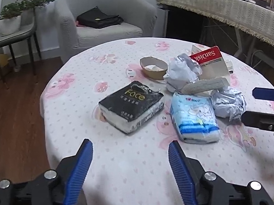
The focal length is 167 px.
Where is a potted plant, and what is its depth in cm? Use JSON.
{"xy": [11, 16], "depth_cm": 91.1}
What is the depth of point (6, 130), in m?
0.82
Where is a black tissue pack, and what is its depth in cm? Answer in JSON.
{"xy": [131, 105], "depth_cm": 19.9}
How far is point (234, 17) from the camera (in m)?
0.78
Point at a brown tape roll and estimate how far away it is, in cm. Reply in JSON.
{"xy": [154, 67], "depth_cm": 29.2}
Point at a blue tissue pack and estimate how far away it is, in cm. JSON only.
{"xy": [195, 117], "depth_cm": 18.7}
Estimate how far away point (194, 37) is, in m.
1.63
